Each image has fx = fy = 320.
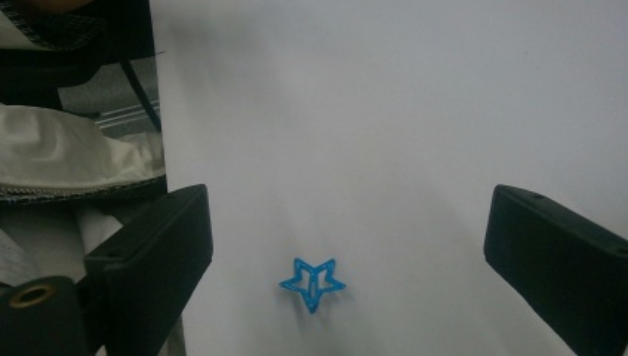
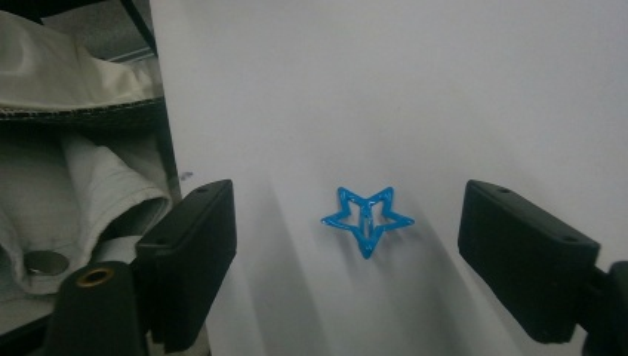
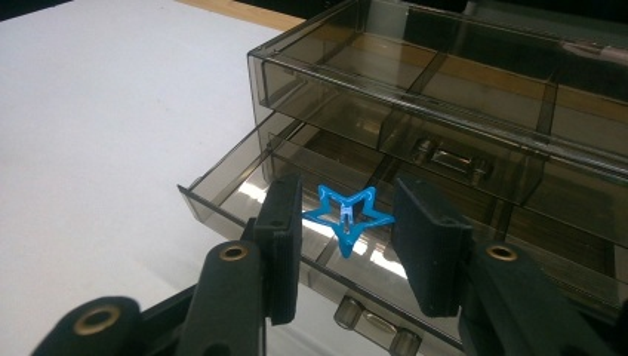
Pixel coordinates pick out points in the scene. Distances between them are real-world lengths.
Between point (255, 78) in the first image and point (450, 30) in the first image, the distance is 0.18 m.
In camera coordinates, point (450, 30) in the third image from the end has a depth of 0.29 m.
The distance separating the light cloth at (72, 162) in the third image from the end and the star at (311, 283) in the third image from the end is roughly 0.19 m.
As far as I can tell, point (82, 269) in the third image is 0.19 m from the camera.
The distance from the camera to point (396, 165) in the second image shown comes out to 0.13 m.
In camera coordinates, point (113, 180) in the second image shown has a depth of 0.15 m.
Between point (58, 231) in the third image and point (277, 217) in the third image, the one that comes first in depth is point (277, 217) in the third image.
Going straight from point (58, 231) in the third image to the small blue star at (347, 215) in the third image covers 0.22 m.
